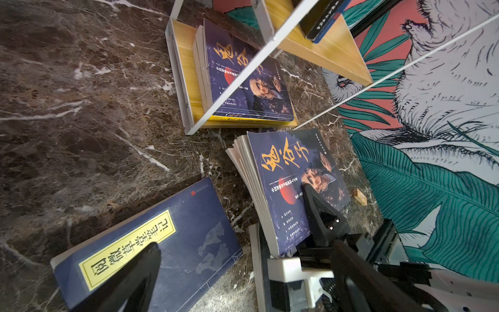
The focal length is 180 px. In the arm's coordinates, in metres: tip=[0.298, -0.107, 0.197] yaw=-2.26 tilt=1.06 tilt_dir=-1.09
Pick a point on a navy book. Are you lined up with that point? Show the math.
Navy book: pixel (186, 222)
Going straight down, the gripper lands at: (162, 248)
Offset right in the image ~ 0.023 m
Offset up in the image ~ 0.030 m
Image right, in the arm's axes = (cos(yaw), sin(yaw)) = (cos(-2.26), sin(-2.26)) = (-0.636, -0.772)
Image up, in the arm's axes = (-sin(yaw), cos(yaw)) = (0.772, -0.636)
Move = offset right * image right + offset up * image up = 0.023 * (-0.636, -0.772) + 0.030 * (0.772, -0.636) = (0.009, -0.037) m
Goal = tip + move = (0.298, -0.107) + (0.009, -0.037) = (0.307, -0.144) m
Length of the move = sqrt(0.009**2 + (-0.037)**2) = 0.038 m
Lined up (within 0.02 m)? 0.038 >= 0.02, so no
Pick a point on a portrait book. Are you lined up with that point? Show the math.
Portrait book: pixel (279, 160)
Going straight down, the gripper lands at: (162, 248)
Offset right in the image ~ 0.120 m
Offset up in the image ~ 0.108 m
Image right, in the arm's axes = (cos(yaw), sin(yaw)) = (cos(-2.26), sin(-2.26)) = (-0.636, -0.772)
Image up, in the arm's axes = (-sin(yaw), cos(yaw)) = (0.772, -0.636)
Move = offset right * image right + offset up * image up = 0.120 * (-0.636, -0.772) + 0.108 * (0.772, -0.636) = (0.007, -0.161) m
Goal = tip + move = (0.298, -0.107) + (0.007, -0.161) = (0.305, -0.268) m
Length of the move = sqrt(0.007**2 + (-0.161)**2) = 0.161 m
Lined up (within 0.02 m)? 0.161 >= 0.02, so no
